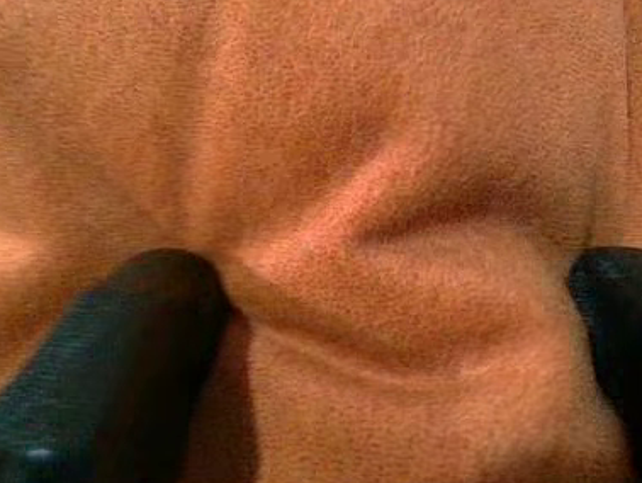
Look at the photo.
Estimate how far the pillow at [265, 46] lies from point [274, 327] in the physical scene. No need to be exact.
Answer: The distance separating point [274, 327] and the pillow at [265, 46] is roughly 4 cm.
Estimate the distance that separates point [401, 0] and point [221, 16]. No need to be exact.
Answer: From point [401, 0] to point [221, 16] it is 2 cm.
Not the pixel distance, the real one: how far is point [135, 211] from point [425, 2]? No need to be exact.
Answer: The Euclidean distance from point [135, 211] to point [425, 2] measures 5 cm.
